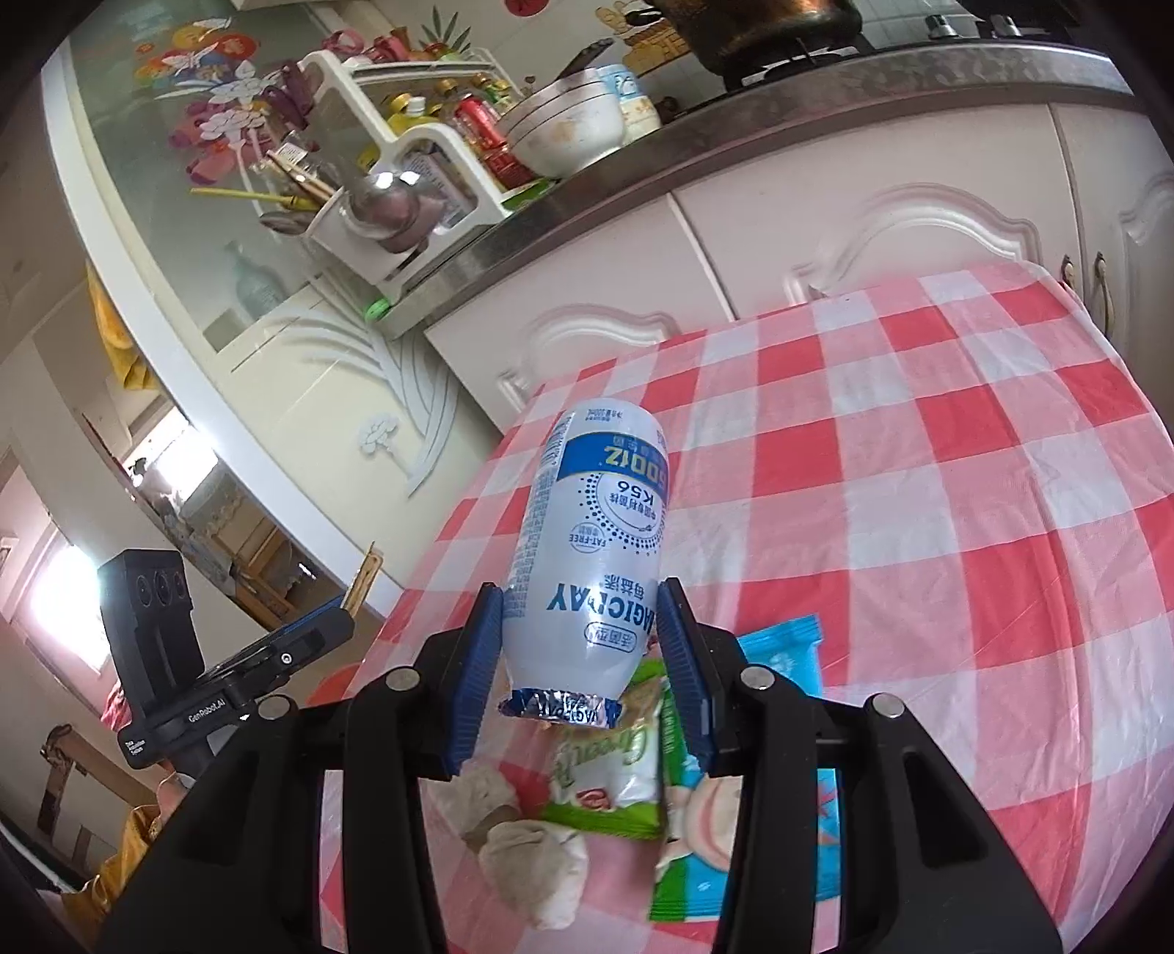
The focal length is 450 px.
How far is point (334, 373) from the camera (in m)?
0.574
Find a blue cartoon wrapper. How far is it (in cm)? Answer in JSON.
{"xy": [698, 803], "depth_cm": 12.7}
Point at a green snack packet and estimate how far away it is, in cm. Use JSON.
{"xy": [605, 773], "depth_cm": 14.9}
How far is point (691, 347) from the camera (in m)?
0.419
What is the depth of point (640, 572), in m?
0.112
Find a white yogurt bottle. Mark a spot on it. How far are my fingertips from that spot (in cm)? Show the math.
Where the fingertips would meet: pixel (584, 602), depth ≈ 12.9 cm
White yogurt bottle: pixel (585, 574), depth ≈ 10.5 cm
Forward = object depth - fingertip depth = 10.5 - 12.9 = -2.4 cm
Right of the fingertips ≈ 0.0 cm
Down from the fingertips ≈ -1.4 cm
Total distance = √(forward² + right² + down²) = √((-2.4)² + 0.0² + (-1.4)²) = 2.8 cm
